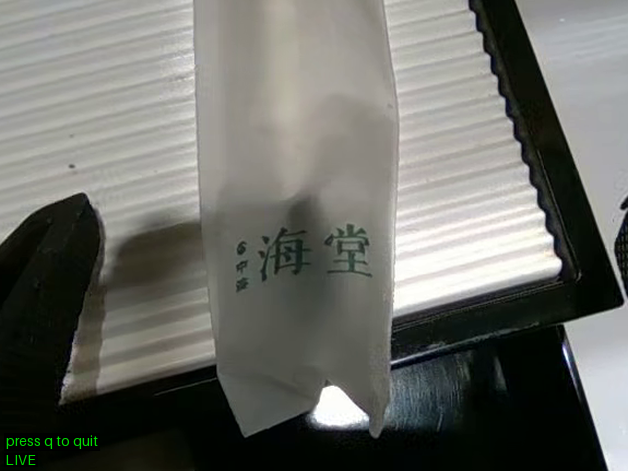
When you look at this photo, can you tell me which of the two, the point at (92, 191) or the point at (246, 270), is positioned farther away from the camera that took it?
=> the point at (92, 191)
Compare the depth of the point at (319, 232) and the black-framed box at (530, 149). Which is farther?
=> the black-framed box at (530, 149)
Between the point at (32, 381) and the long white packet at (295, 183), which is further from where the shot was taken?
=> the long white packet at (295, 183)
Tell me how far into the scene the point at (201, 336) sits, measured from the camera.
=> 132 millimeters
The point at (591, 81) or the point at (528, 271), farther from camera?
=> the point at (591, 81)
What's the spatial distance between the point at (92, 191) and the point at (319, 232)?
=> 50 millimeters
